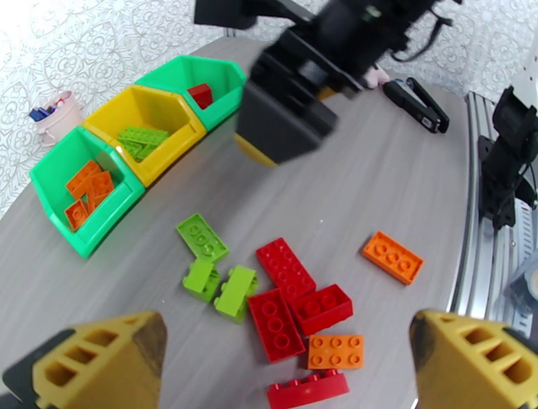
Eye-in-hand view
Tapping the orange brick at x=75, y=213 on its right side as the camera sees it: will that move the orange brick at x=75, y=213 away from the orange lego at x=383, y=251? yes
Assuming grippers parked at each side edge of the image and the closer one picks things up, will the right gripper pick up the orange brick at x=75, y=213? no
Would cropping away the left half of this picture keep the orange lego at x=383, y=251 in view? yes
